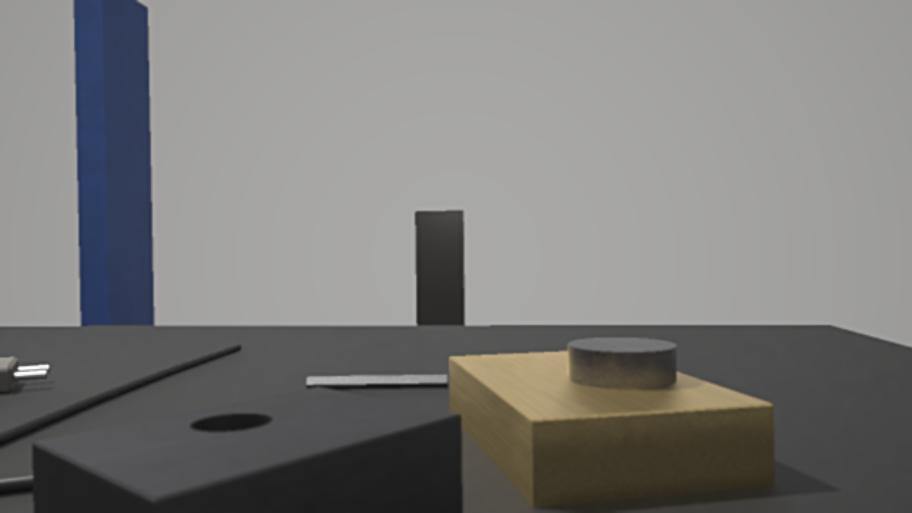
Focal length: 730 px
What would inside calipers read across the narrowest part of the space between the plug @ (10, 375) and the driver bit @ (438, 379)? 14 centimetres
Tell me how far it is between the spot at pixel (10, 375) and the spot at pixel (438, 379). 22 centimetres
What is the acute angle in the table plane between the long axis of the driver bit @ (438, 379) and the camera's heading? 90°
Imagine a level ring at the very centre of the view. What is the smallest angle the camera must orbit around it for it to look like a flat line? 1°
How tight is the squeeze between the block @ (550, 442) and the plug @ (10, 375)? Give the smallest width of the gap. 22 centimetres
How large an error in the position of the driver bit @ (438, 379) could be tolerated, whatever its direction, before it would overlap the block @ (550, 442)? 5 centimetres
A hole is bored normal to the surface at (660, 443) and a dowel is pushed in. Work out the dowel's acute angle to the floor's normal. 90°
